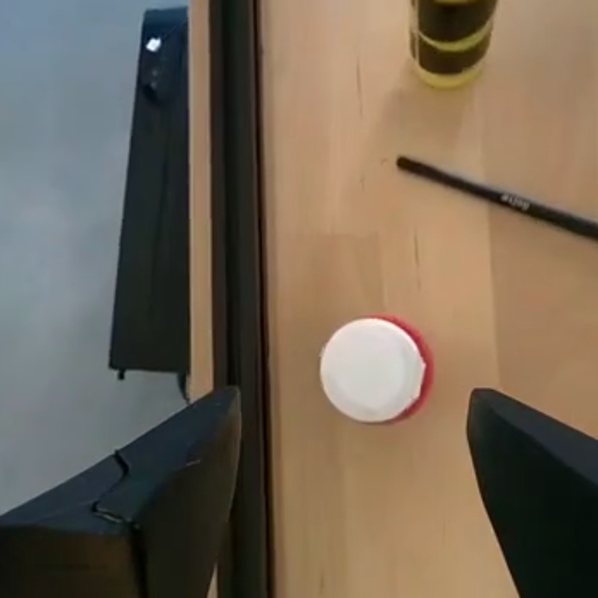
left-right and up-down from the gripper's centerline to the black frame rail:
Left by 4.0 centimeters, up by 2.2 centimeters
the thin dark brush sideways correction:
Right by 9.5 centimeters
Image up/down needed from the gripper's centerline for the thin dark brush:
Up
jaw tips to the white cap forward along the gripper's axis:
3.4 centimeters
